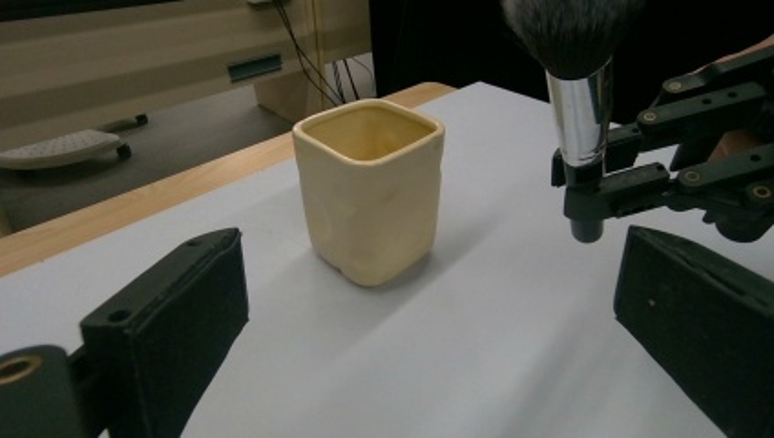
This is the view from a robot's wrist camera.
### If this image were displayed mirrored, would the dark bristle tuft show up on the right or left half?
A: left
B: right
A

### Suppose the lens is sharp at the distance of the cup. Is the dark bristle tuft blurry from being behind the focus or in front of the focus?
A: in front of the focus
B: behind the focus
A

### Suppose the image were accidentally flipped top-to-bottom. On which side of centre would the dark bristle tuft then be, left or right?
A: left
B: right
B

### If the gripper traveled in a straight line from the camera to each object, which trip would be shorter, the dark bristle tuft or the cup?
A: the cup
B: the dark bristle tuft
B

